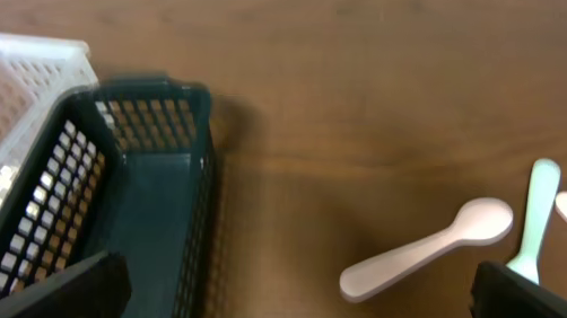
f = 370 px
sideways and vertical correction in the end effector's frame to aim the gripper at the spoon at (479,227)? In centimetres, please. Right 14.9 centimeters and down 11.1 centimeters
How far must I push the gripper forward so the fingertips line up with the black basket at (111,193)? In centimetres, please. 21.7 centimeters
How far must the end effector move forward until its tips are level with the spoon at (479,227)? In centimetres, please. 17.6 centimeters
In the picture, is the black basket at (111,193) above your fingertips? Yes
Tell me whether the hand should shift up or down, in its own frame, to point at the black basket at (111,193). Down
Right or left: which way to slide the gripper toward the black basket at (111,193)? Left
